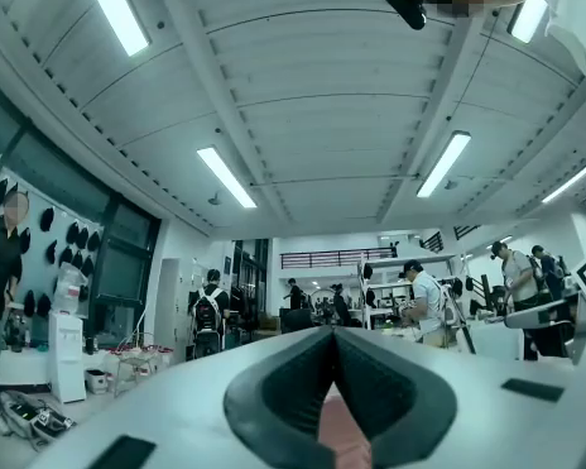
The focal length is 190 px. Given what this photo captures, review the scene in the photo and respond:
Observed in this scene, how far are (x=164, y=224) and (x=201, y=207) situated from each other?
0.758 m

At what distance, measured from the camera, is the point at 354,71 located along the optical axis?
4.182 ft

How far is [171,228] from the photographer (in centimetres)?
337.7

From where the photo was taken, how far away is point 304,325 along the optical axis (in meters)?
1.655

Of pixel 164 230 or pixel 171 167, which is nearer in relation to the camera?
pixel 171 167

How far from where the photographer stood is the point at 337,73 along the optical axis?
1.320m

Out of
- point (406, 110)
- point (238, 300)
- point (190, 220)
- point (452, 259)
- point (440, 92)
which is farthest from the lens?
point (238, 300)

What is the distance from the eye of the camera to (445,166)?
66.77 inches

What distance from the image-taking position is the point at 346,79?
4.437 feet

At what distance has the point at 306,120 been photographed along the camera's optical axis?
183.4 cm

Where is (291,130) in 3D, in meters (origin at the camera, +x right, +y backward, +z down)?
(-0.050, -1.977, -1.151)

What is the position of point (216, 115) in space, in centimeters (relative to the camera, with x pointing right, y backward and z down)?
(-84.1, -179.3, -122.7)

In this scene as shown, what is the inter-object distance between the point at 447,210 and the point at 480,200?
77.9 cm

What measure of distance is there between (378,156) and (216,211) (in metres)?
3.159

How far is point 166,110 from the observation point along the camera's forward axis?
66.00 inches

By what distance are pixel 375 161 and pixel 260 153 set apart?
60.07 inches

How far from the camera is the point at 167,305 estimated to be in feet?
9.134

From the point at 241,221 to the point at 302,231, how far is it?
136.6 centimetres

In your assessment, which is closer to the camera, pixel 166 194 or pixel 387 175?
pixel 387 175

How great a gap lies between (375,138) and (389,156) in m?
0.395

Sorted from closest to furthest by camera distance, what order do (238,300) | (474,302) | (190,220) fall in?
1. (474,302)
2. (190,220)
3. (238,300)

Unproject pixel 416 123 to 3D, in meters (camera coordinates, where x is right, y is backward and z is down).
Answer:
(1.328, -1.648, -1.260)

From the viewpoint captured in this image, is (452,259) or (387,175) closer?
(387,175)
